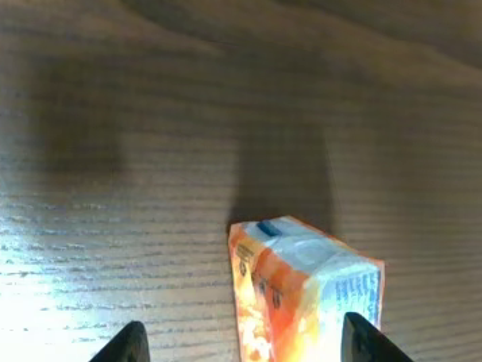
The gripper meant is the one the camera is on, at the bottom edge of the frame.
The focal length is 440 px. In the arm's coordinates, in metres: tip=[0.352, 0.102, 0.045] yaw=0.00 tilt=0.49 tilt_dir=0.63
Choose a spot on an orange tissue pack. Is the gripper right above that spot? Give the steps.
Orange tissue pack: pixel (307, 280)
Where the gripper would land: (168, 277)
Error right in the picture ≈ 0.021 m
Error up in the picture ≈ 0.013 m
Picture right, in the arm's axes = (cos(yaw), sin(yaw)) = (cos(0.00), sin(0.00)) = (1.000, 0.000)
Picture up, in the arm's axes = (-sin(yaw), cos(yaw)) = (0.000, 1.000)
Move = error right · picture right + error up · picture up = 0.021 · (1.000, 0.000) + 0.013 · (0.000, 1.000) = (0.021, 0.013) m
Target = tip + move = (0.352, 0.102) + (0.021, 0.013) = (0.373, 0.115) m
Distance to move = √(0.021² + 0.013²) = 0.025 m
Lined up (within 0.02 m)? 0.025 ≥ 0.02, so no
